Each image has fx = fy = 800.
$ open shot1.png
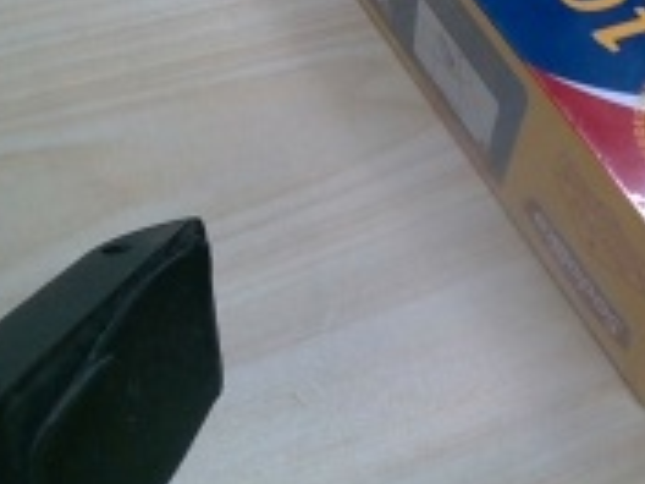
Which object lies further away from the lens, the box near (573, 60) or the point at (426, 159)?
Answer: point at (426, 159)
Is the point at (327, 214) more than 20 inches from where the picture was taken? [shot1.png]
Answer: no
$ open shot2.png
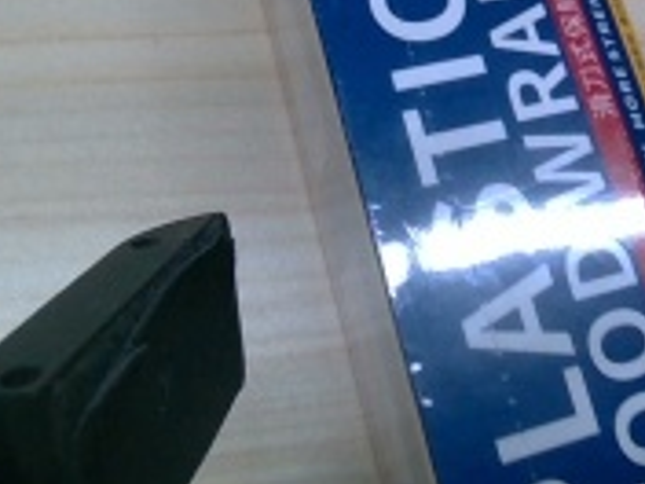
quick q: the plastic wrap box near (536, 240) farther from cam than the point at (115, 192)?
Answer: no
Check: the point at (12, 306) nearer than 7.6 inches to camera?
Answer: yes
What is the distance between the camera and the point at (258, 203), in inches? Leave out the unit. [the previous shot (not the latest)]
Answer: 8.1
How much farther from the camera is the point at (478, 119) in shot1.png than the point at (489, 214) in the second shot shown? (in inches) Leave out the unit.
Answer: 3.3
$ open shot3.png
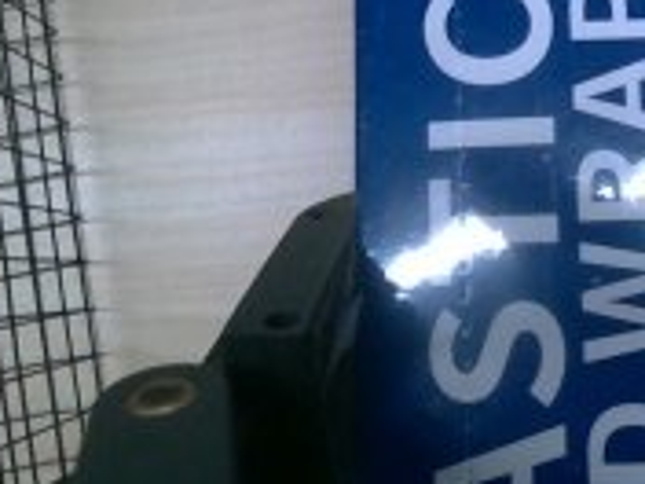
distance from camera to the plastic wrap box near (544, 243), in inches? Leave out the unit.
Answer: 2.8
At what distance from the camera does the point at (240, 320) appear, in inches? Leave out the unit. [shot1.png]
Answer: 7.6
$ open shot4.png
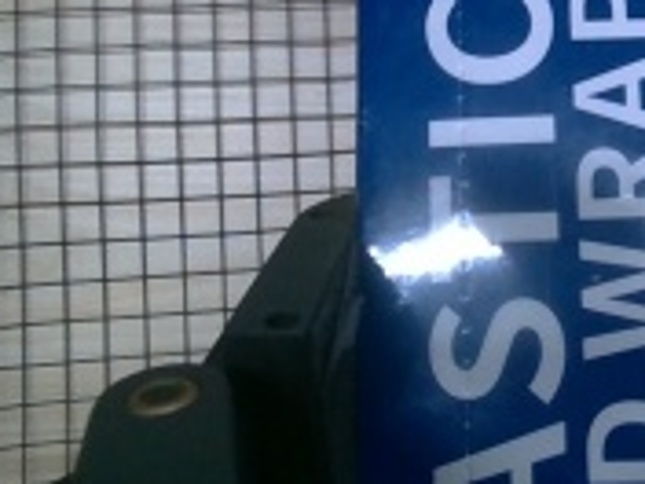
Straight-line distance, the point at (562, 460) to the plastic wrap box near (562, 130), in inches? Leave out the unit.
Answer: 1.2
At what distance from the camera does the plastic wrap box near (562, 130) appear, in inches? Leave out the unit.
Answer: 2.9
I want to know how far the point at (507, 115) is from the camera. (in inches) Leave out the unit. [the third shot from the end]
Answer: 4.3
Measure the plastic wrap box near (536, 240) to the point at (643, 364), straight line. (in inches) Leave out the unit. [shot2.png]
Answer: 0.9
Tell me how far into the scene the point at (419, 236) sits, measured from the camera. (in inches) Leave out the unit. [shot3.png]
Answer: 2.9
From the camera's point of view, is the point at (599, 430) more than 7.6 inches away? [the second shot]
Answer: no
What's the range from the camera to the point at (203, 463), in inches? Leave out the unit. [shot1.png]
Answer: 7.0
